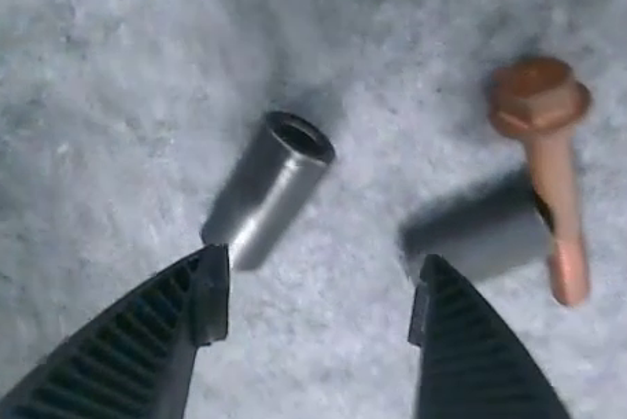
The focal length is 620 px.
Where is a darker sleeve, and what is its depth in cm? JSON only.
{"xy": [484, 230], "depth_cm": 14.6}
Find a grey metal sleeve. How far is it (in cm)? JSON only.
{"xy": [269, 188], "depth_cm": 13.4}
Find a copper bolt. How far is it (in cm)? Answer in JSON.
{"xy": [550, 160], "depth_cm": 13.9}
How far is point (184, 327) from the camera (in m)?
0.107
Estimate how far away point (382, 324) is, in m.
0.178
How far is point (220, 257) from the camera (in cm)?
11.9
